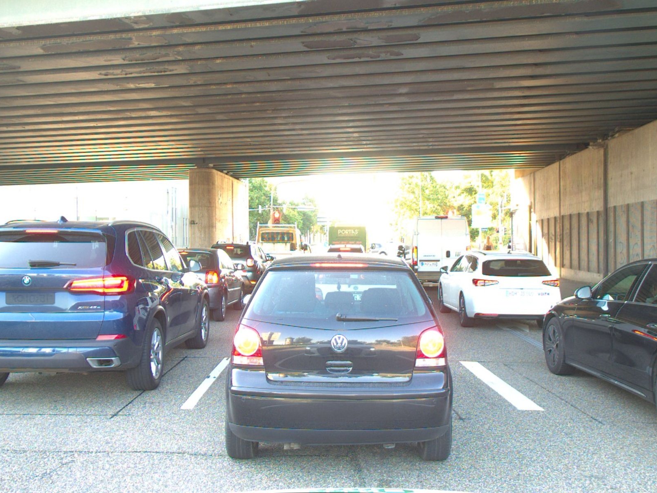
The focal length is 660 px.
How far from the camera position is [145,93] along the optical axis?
1610 cm

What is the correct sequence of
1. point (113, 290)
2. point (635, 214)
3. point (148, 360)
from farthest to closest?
point (635, 214), point (148, 360), point (113, 290)

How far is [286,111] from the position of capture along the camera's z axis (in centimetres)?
1866

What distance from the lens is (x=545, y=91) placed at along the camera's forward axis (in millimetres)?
16510

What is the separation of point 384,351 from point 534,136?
21537mm

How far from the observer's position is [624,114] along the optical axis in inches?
780

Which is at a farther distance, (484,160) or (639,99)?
(484,160)

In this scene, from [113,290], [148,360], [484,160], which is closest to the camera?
[113,290]

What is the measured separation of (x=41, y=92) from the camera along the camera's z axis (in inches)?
620

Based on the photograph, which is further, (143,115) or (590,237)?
(590,237)

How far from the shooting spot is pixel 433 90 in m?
16.4

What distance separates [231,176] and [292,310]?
30.3 metres

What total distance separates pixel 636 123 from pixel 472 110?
21.3 ft

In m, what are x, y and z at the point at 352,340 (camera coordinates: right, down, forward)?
(0.15, 0.57, 4.20)

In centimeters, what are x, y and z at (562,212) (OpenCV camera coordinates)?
(951, -130, 2694)

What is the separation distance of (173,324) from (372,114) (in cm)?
1258

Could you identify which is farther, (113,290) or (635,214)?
(635,214)

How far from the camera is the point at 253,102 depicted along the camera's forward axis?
17578 mm

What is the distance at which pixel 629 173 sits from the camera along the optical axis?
65.0 ft

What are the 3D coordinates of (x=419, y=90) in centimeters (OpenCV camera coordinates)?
(225, -363, 1626)

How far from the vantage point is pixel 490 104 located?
17905mm

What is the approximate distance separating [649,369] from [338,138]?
60.3 ft

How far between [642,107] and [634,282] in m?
13.8
